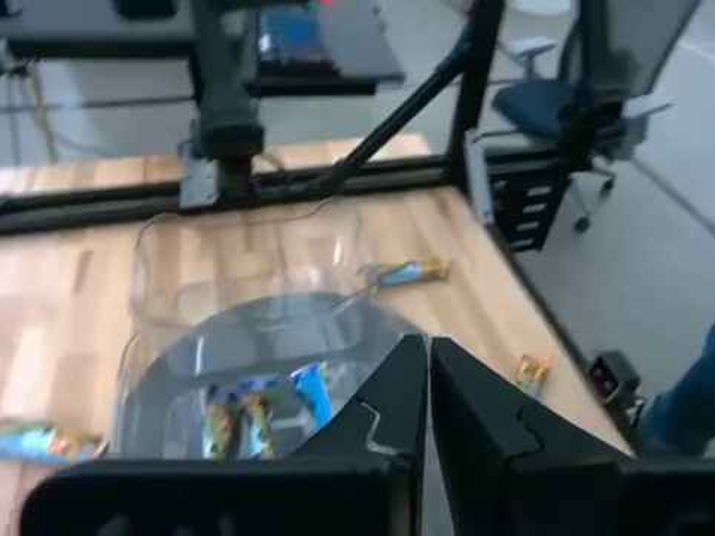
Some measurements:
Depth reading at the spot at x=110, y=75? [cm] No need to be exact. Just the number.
292
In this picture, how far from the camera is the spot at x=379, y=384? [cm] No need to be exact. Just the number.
8
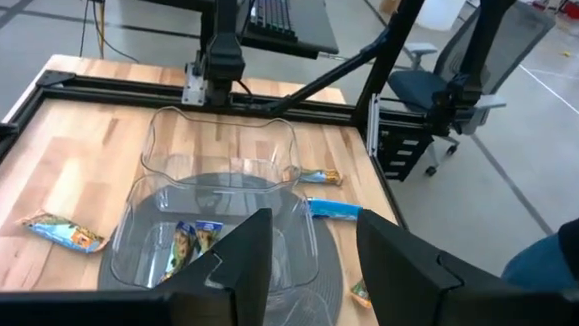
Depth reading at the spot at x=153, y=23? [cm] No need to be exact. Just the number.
276
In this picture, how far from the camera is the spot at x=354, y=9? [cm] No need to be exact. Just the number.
383
